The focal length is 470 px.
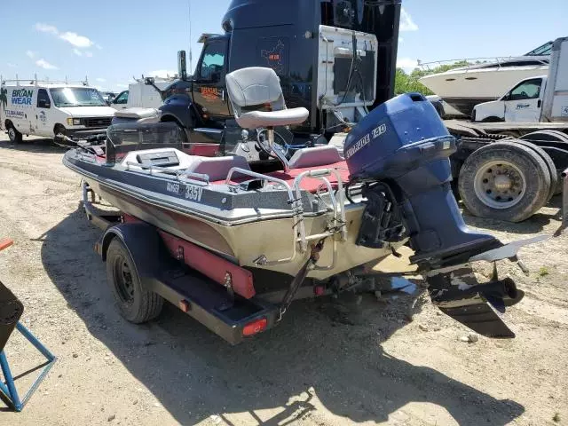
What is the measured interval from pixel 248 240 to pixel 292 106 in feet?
15.3

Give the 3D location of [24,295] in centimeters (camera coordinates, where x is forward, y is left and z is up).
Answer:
(431, 238, -75)

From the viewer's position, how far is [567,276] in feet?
14.5

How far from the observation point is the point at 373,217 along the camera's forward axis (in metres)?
2.85

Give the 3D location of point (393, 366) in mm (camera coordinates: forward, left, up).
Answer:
(3129, -731, -1027)

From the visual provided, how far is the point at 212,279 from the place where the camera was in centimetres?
324

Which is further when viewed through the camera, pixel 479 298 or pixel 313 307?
pixel 313 307

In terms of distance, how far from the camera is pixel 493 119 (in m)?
13.3

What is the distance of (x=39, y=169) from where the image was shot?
34.1 ft

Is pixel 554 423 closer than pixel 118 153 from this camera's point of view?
Yes

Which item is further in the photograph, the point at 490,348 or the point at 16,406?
the point at 490,348

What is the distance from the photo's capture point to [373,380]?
300 cm

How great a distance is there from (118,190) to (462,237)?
2.78 metres

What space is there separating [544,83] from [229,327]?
1238 cm

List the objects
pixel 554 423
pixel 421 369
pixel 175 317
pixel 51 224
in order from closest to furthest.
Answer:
pixel 554 423, pixel 421 369, pixel 175 317, pixel 51 224

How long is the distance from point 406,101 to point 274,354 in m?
1.93

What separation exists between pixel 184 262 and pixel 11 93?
1498cm

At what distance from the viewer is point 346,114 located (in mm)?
7402

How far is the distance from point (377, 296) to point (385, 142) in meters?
1.73

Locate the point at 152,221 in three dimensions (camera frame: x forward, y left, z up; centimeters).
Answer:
(372, 104, -7)

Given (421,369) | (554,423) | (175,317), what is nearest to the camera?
(554,423)

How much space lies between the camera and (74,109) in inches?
542

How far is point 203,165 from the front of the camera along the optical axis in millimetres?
3416
